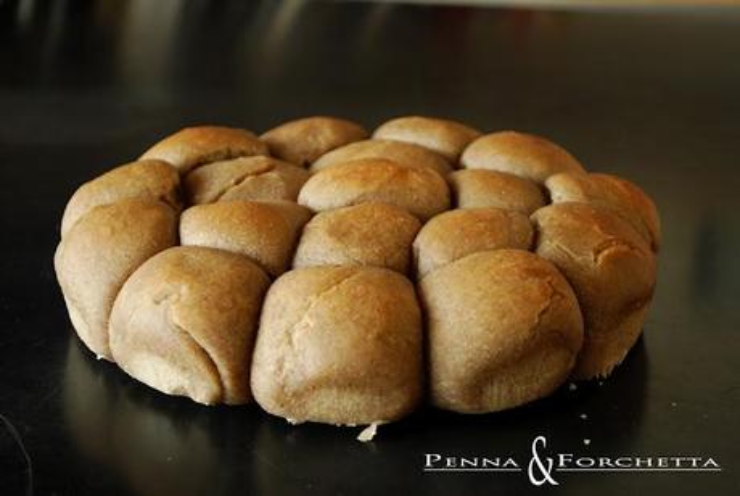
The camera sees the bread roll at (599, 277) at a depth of 0.72 metres.
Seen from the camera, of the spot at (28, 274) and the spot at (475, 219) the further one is the spot at (28, 274).
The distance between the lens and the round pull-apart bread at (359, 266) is 0.69 metres.
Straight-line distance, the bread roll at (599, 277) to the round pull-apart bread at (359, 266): 0.10 metres.
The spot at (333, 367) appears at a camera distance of 0.67 metres.
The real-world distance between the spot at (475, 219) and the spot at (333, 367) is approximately 0.09 metres.
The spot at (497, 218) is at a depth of 0.72 metres.
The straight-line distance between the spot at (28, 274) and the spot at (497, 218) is 0.24 metres.
